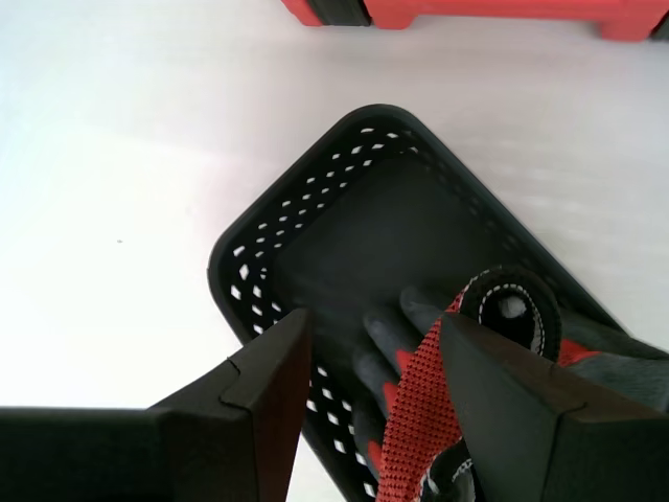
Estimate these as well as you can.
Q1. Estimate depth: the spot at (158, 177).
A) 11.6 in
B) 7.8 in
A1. A) 11.6 in

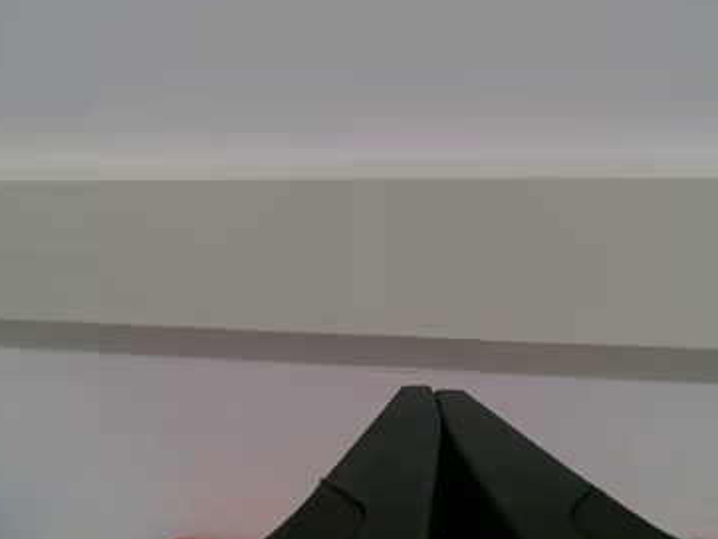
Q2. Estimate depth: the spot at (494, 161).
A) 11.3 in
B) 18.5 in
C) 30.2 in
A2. B) 18.5 in

